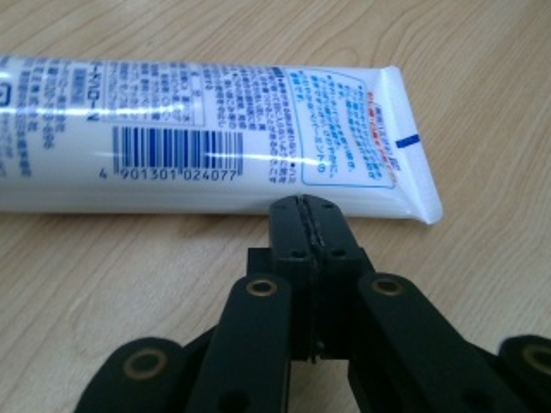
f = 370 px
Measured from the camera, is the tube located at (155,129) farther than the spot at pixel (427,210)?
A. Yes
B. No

B

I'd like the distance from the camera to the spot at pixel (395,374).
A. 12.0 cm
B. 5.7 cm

B

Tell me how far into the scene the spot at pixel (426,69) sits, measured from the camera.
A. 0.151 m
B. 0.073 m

A

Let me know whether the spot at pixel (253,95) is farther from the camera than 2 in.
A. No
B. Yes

B

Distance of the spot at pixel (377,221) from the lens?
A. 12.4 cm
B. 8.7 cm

A

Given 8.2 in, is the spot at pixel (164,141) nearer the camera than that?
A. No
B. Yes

B

